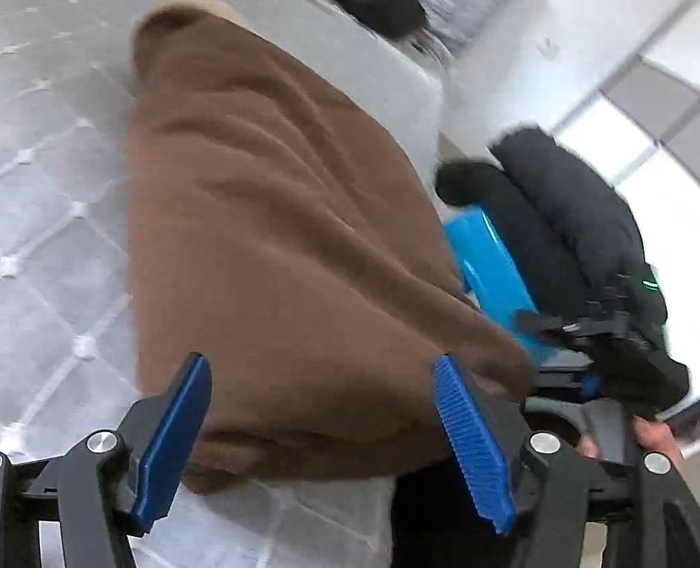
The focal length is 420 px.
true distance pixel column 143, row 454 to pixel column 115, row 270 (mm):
229
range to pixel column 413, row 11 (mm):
1311
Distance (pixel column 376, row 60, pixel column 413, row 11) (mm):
491
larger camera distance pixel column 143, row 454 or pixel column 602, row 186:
pixel column 602, row 186
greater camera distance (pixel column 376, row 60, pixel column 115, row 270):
pixel column 376, row 60
